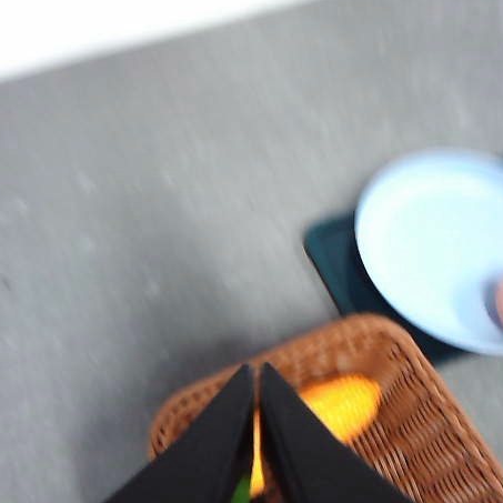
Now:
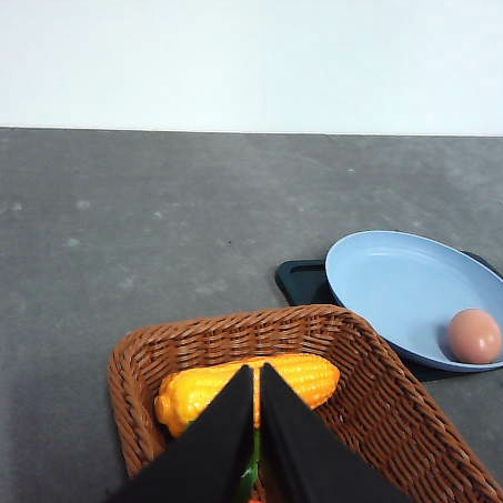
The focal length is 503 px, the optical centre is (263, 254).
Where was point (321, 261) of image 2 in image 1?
[352, 213]
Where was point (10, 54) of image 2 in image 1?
out of view
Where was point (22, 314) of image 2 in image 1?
[60, 352]
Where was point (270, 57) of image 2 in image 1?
out of view
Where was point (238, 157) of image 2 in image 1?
[245, 62]
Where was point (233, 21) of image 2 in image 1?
out of view
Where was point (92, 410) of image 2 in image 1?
[147, 454]
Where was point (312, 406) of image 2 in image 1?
[354, 437]
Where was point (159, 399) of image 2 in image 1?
hidden
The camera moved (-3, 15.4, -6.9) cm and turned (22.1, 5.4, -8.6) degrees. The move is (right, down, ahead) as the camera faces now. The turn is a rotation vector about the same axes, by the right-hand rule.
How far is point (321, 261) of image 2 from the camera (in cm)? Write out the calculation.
In image 1: (352, 213)
Lens distortion: small
Corrected for the turn = (352, 213) rotated by (-22.1, -5.4, 8.6) degrees = (297, 422)
Disparity in y = 422 − 261 = 161 px
Pixels from centre = 422 − 254 = 168 px
Depth = (focal length × move down − pixels from centre × move ahead) / disparity = (503 × 15.4 − 168 × (-6.9)) / 161 = (7746.2 − (-1159.2)) / 161 = 8905.4 / 161 = 55.3 cm
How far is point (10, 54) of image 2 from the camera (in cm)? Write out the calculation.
In image 1: out of view, so can't triangulate
Depth ≈ 63.1 cm
